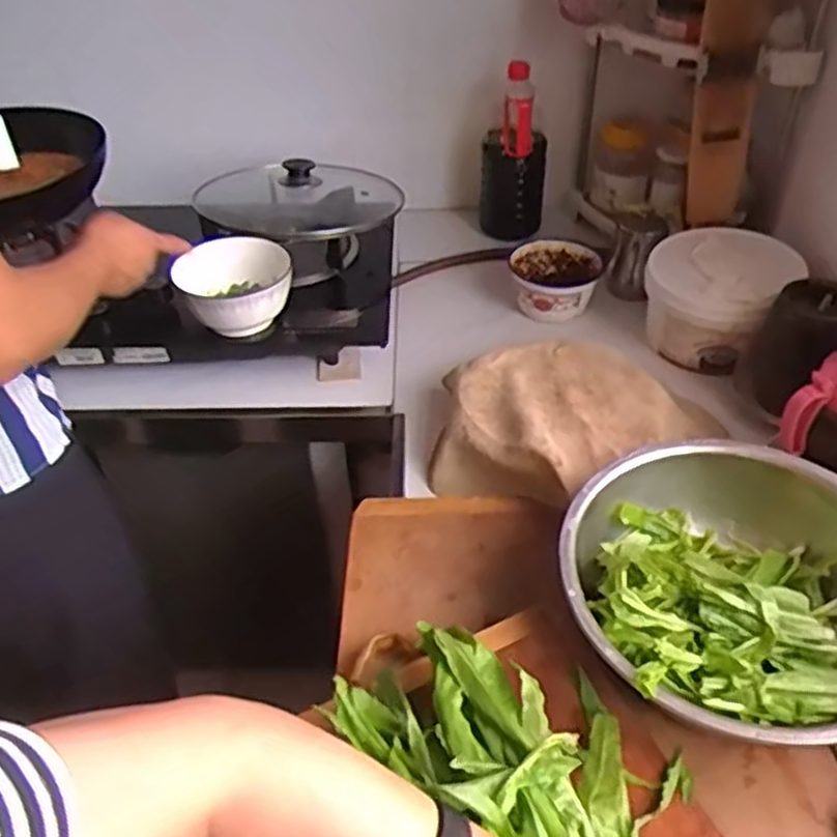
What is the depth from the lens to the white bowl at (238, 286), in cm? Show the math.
Opposite edges: (169, 276), (293, 276)
Physical size parallel to the image plane ≈ 16.5 cm
Apparent size = 293 - 169 = 124 px
Focal length ≈ 760 px
Depth = focal length * physical size / apparent size = 760 * 16.5 / 124 = 101.1 cm
